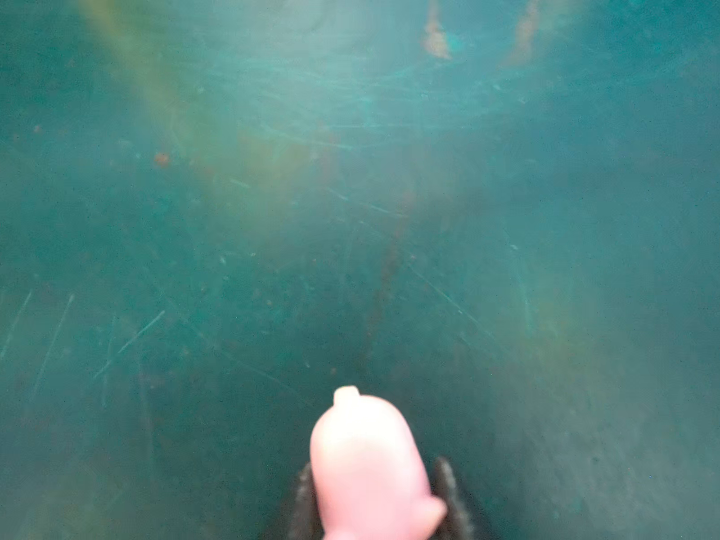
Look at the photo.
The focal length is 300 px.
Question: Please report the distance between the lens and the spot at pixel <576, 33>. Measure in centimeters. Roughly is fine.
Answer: Maybe 15 centimeters.

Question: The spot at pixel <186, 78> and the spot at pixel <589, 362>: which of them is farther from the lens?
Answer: The spot at pixel <186, 78> is the farther one.

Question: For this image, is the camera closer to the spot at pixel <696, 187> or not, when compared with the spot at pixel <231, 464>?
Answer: nope

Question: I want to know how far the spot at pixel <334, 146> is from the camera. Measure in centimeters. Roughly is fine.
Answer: Roughly 13 centimeters.

